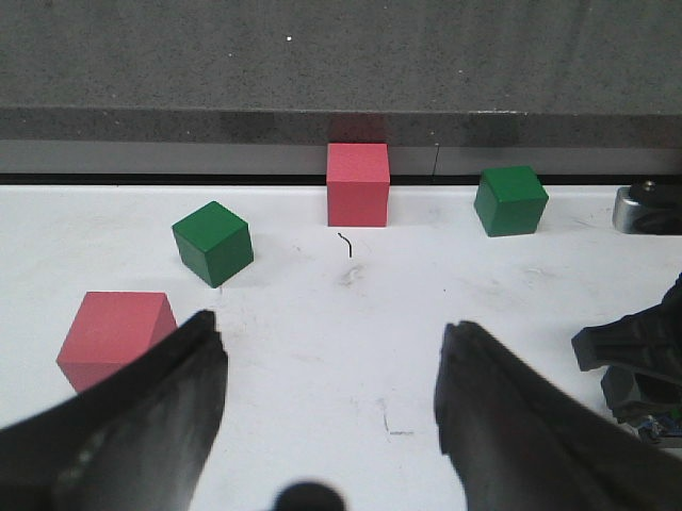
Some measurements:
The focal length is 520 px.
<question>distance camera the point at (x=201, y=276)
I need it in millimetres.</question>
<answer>471 millimetres.</answer>
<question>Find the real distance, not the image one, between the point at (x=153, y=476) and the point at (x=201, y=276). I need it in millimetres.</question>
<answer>401 millimetres.</answer>
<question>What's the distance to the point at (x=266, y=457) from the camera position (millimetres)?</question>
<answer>365 millimetres.</answer>
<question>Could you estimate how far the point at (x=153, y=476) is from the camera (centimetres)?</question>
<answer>8.2 centimetres.</answer>
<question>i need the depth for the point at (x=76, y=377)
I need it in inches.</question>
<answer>14.3 inches.</answer>
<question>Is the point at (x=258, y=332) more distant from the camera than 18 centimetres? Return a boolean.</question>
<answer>True</answer>
